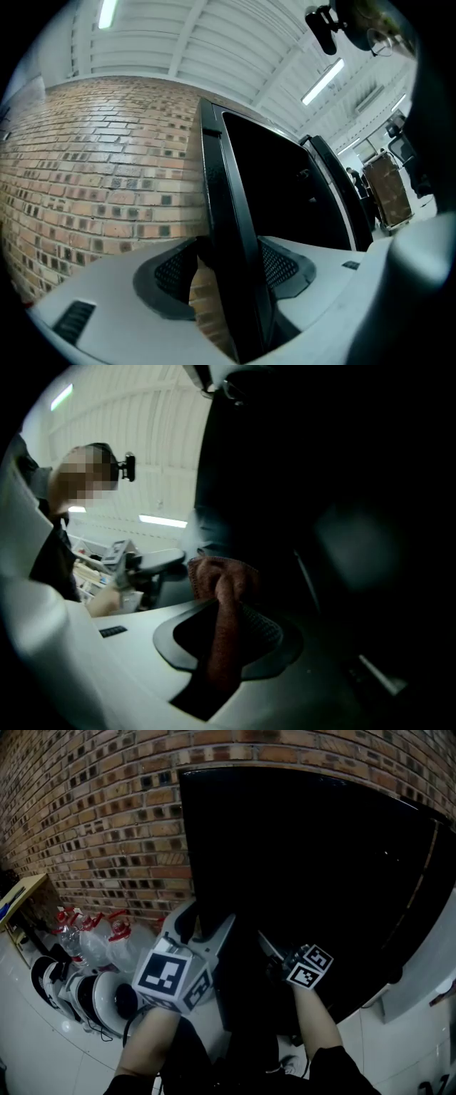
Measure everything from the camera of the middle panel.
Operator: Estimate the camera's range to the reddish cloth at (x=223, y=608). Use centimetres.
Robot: ~10.0 cm.
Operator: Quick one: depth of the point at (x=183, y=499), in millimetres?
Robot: ~2062 mm.
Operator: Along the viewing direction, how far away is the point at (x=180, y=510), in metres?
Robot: ~2.249 m.
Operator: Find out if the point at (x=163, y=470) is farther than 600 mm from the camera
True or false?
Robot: True.
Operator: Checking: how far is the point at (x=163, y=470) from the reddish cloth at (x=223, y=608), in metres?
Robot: ~2.350 m.
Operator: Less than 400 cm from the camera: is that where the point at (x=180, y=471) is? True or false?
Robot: True.
